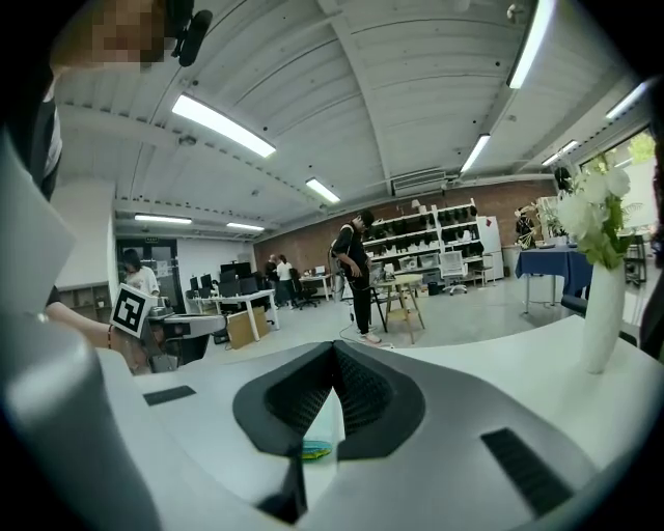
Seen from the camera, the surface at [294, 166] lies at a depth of 253.7 centimetres.
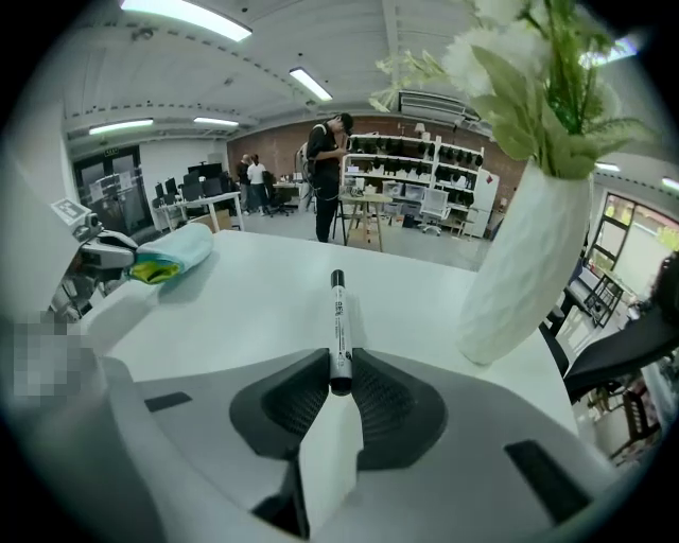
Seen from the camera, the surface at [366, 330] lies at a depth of 17.4 centimetres.
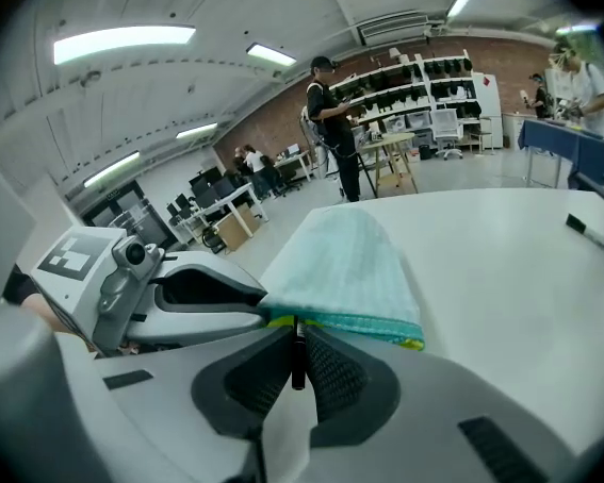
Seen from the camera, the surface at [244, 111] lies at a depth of 389.8 centimetres.
